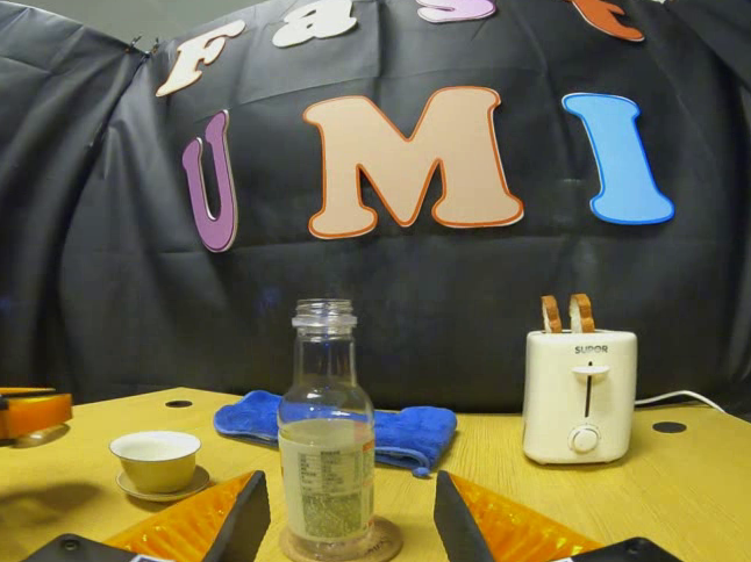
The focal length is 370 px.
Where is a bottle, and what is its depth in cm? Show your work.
Position in the image: (323, 415)
Opposite edges: (279, 430), (373, 430)
Apparent span = 373 - 279 = 94 px
Physical span: about 6.6 cm
Distance from the camera = focal length * physical span / apparent span = 370 * 6.6 / 94 = 26.0 cm
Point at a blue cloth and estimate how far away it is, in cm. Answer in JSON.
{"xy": [412, 432], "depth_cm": 47.4}
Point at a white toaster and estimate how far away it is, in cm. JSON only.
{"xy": [581, 362], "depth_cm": 36.7}
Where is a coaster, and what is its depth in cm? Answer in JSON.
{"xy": [386, 533], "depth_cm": 27.9}
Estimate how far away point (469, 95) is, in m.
0.607
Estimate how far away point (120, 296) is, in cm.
78.6
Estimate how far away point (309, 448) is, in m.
0.233
